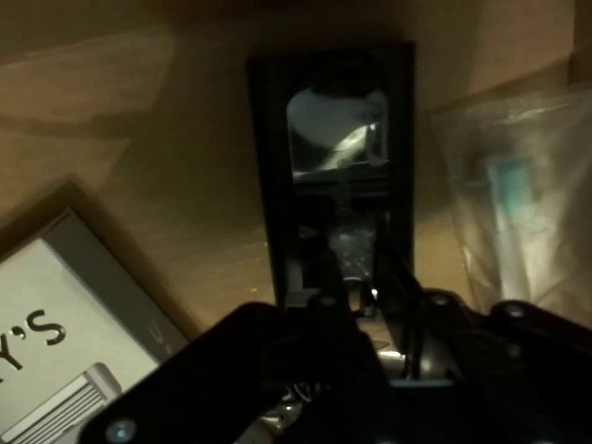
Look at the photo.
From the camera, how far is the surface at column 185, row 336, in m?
Somewhere near 0.199 metres.

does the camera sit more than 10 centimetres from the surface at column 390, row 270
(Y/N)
Y

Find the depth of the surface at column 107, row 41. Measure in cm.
Around 15.7 centimetres.

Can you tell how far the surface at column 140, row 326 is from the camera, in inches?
6.6 inches or so.

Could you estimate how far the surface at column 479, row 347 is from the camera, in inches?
Close to 3.9 inches.

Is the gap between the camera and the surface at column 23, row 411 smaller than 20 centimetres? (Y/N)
Y

